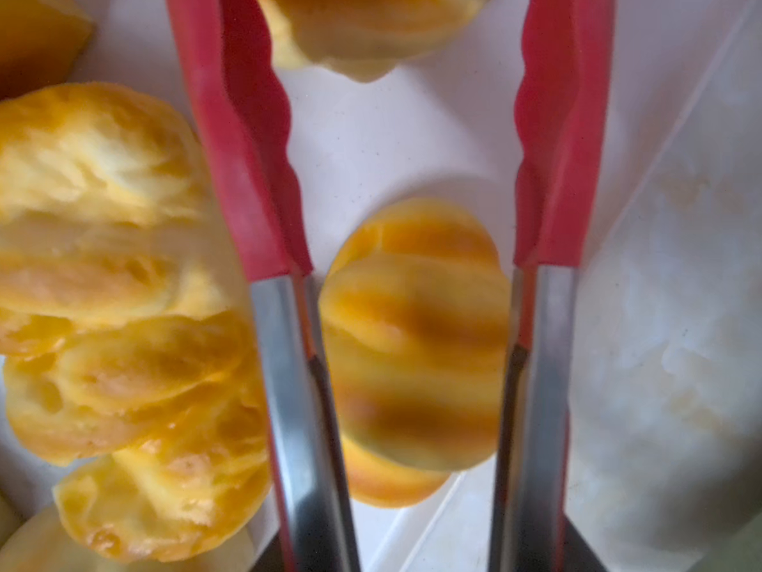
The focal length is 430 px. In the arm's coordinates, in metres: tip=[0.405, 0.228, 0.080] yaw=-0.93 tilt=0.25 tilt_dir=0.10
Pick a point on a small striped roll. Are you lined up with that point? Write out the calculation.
Small striped roll: pixel (413, 345)
Going straight down, the gripper lands at: (413, 477)
Gap right in the image ≈ 0.001 m
Gap up in the image ≈ 0.032 m
Image right, in the arm's axes = (cos(yaw), sin(yaw)) = (cos(-0.93), sin(-0.93)) = (0.598, -0.802)
Image up, in the arm's axes = (-sin(yaw), cos(yaw)) = (0.802, 0.598)
Move = gap right · image right + gap up · image up = 0.001 · (0.598, -0.802) + 0.032 · (0.802, 0.598) = (0.026, 0.018) m
Target = tip + move = (0.405, 0.228) + (0.026, 0.018) = (0.431, 0.246) m
Distance to move = √(0.026² + 0.018²) = 0.032 m
Lined up (within 0.02 m)? 0.032 ≥ 0.02, so no
